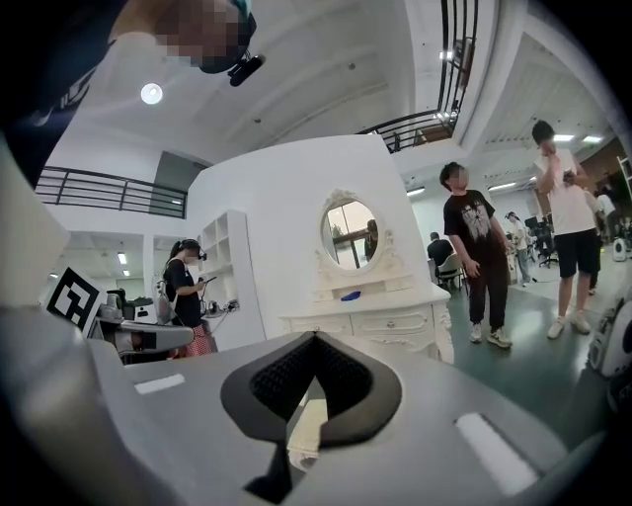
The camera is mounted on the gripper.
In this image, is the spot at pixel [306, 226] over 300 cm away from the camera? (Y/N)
N.
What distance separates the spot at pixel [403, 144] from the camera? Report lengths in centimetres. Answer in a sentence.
From the viewpoint of this photo, the spot at pixel [403, 144] is 218.2 cm away.
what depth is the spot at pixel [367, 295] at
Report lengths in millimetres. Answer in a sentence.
In this image, the depth of the spot at pixel [367, 295] is roughly 923 mm.
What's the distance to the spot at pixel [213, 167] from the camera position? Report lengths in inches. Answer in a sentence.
From where the picture was taken, the spot at pixel [213, 167] is about 82.4 in away.
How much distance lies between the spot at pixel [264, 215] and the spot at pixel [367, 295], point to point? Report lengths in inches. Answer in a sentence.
In the real scene, the spot at pixel [264, 215] and the spot at pixel [367, 295] are separated by 48.7 in, point to point.
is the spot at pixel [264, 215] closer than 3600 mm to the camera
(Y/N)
Y.
